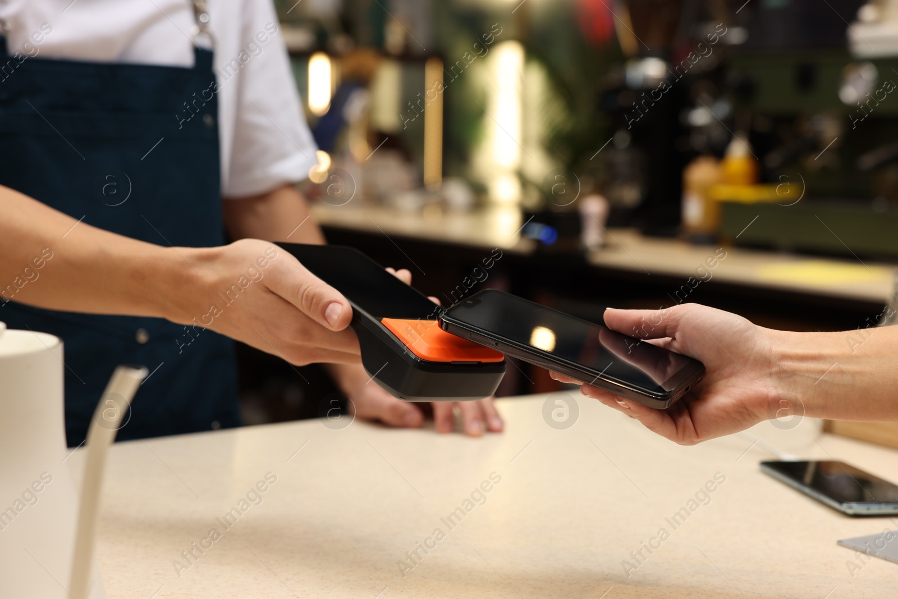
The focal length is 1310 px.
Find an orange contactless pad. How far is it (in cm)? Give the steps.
Position in the image: (438, 342)
Edge pixels: (381, 321), (501, 361)
Apparent size = √((501 - 381)² + (361 - 321)²) = 126 px
Real size ≈ 7.6 cm
Distance from the camera = focal length × real size / apparent size = 1310 × 7.6 / 126 = 79.0 cm
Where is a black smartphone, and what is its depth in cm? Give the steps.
Position in the image: (574, 347)
Edge pixels: (448, 309), (696, 383)
Apparent size = √((696 - 448)² + (383 - 309)²) = 259 px
Real size ≈ 15.4 cm
Distance from the camera = focal length × real size / apparent size = 1310 × 15.4 / 259 = 77.9 cm
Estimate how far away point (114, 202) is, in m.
1.06
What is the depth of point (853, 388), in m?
0.80
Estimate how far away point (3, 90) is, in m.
1.02
